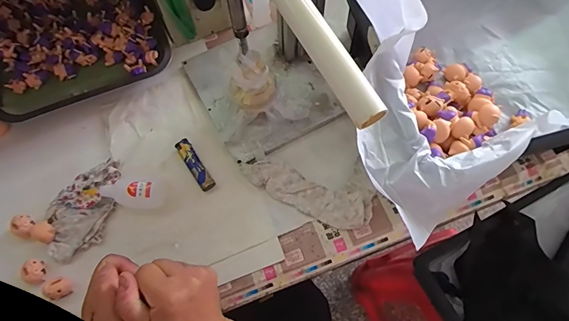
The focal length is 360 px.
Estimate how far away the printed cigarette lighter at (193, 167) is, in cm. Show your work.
Edges: (180, 140), (210, 189)
Actual size ~ 8.0 cm
Apparent size = sqrt((210 - 180)**2 + (189 - 140)**2) = 57 px
Distance = focal length * actual size / apparent size = 360 * 8.0 / 57 = 50.5 cm
